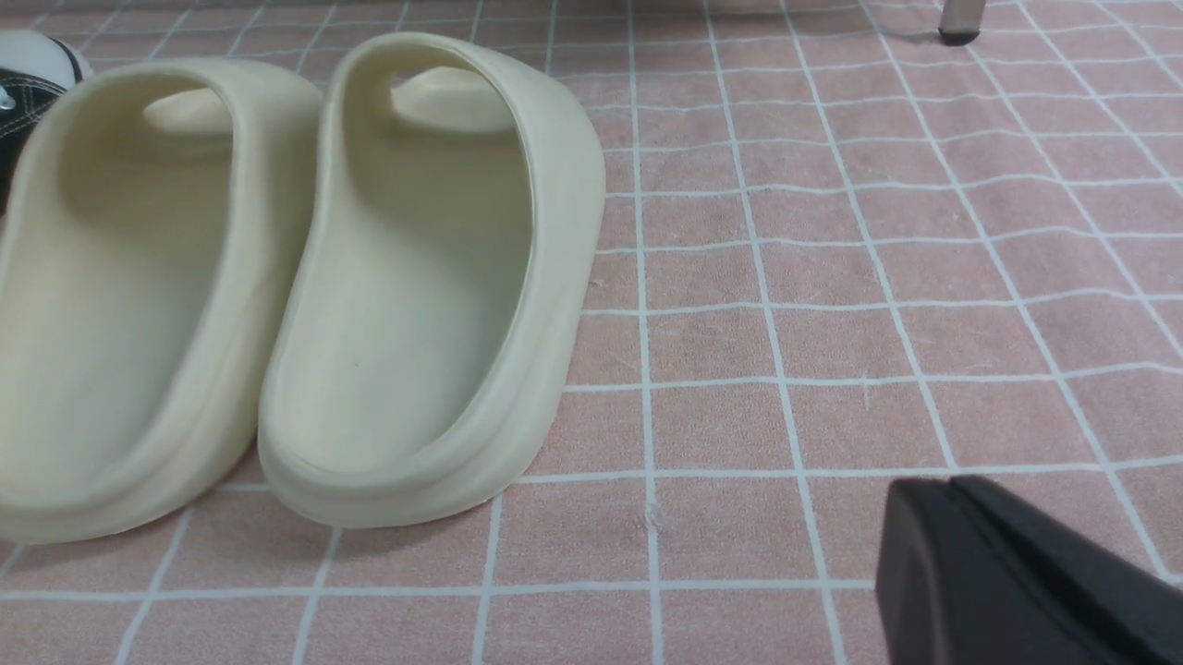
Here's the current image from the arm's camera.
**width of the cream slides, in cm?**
10.0 centimetres, roughly.

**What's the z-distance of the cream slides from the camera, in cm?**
The depth is 32.1 centimetres.

